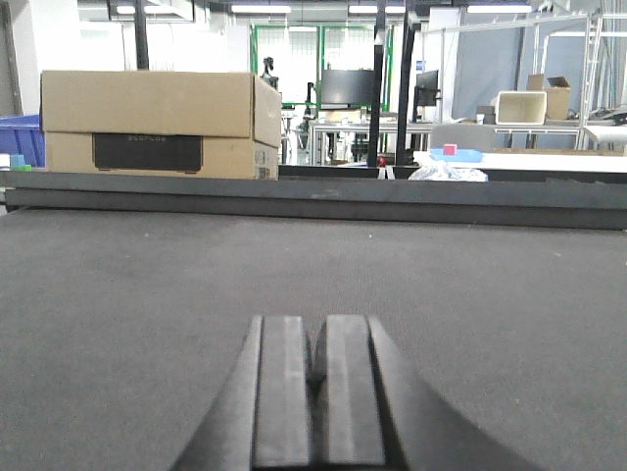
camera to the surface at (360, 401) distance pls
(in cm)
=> 8.5
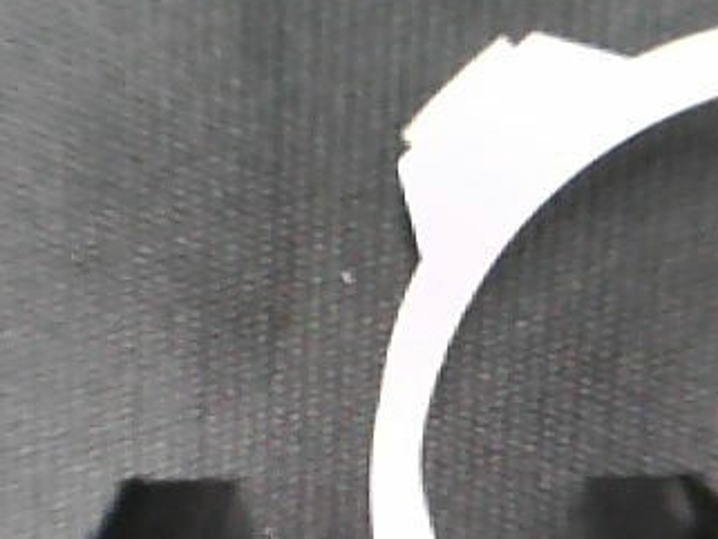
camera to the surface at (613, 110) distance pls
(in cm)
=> 14.3
